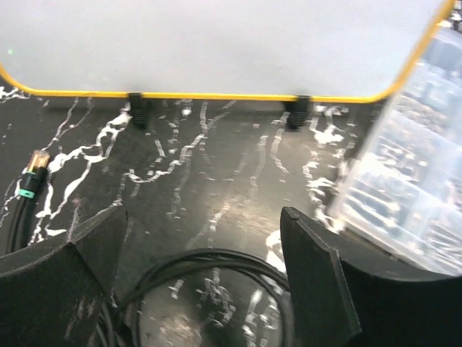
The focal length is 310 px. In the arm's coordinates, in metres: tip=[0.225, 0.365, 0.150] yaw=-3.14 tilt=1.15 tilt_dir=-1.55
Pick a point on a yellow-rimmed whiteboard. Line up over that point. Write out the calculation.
Yellow-rimmed whiteboard: pixel (247, 50)
Where the gripper would land: (212, 237)
Gap right in the picture ~ 0.032 m
Gap up in the picture ~ 0.141 m
Picture right, in the arm's axes = (cos(yaw), sin(yaw)) = (cos(-3.14), sin(-3.14)) = (-1.000, -0.002)
Picture up, in the arm's axes = (-sin(yaw), cos(yaw)) = (0.002, -1.000)
Move = gap right * picture right + gap up * picture up = 0.032 * (-1.000, -0.002) + 0.141 * (0.002, -1.000) = (-0.032, -0.141) m
Target = tip + move = (0.225, 0.365) + (-0.032, -0.141) = (0.193, 0.224) m
Length of the move = sqrt((-0.032)**2 + (-0.141)**2) = 0.145 m
Already lined up (within 0.02 m)? 0.145 >= 0.02, so no
